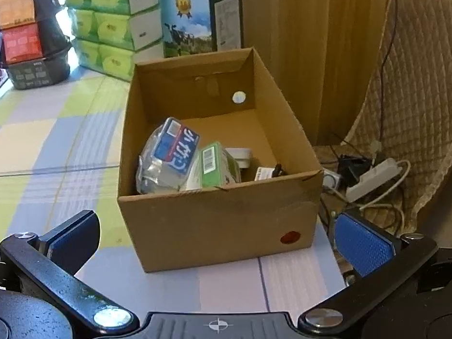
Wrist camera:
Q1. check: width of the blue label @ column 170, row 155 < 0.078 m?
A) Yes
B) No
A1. A) Yes

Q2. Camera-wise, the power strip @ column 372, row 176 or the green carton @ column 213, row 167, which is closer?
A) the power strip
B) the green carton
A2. B) the green carton

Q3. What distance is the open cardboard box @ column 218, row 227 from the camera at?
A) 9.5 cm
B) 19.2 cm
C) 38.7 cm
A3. C) 38.7 cm

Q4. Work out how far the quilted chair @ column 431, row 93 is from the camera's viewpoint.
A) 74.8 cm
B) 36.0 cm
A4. A) 74.8 cm

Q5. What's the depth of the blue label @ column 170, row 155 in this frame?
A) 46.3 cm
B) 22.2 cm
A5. A) 46.3 cm

